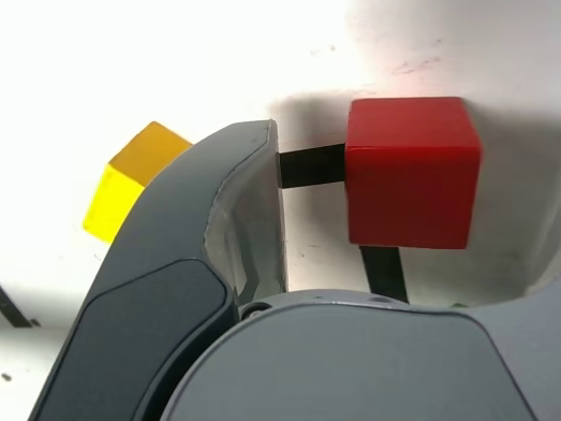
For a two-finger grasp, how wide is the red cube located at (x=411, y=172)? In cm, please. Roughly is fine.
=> 4cm
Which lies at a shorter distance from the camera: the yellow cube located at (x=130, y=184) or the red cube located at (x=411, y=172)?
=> the red cube
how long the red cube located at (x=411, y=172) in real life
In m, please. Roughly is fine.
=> 0.05m
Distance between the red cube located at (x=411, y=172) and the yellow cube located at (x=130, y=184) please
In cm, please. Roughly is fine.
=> 10cm
